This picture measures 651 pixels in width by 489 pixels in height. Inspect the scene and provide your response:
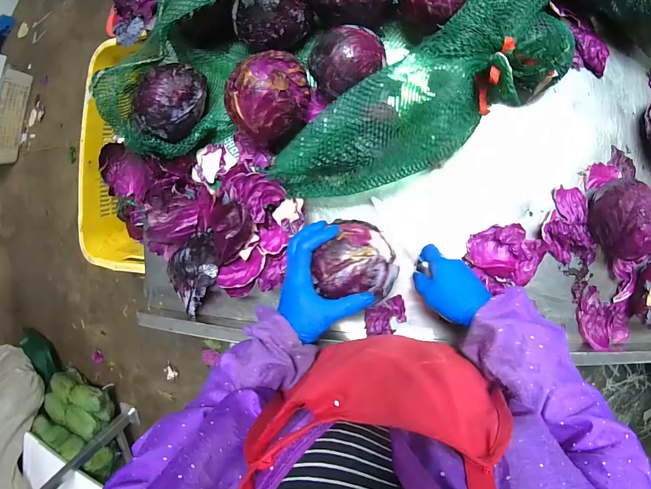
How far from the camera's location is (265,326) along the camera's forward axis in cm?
38.4

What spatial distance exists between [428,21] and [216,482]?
1.663 ft

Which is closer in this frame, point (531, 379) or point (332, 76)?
point (531, 379)

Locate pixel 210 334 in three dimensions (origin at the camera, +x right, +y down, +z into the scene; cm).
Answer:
(-17.4, 12.9, 50.7)

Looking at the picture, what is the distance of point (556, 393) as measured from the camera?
28.0 cm

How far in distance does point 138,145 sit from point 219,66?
16.6 cm

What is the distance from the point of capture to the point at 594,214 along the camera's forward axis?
1.262ft

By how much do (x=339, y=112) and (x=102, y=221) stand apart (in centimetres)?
80.4

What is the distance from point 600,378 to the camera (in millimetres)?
1076

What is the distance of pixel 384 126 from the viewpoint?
0.393 metres

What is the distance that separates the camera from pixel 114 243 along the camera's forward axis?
89.7cm

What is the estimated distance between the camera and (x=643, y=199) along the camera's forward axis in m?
0.315

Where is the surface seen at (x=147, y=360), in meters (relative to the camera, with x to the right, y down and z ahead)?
(-0.795, 0.480, 1.375)

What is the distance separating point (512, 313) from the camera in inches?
13.90

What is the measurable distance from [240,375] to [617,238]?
19.11 inches

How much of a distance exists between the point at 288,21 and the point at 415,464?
1.589ft

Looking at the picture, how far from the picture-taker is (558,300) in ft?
1.449

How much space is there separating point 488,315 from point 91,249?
0.949 metres

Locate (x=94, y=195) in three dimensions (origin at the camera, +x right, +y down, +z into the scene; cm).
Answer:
(-62.5, -13.8, 81.8)

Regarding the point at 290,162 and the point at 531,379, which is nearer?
the point at 531,379
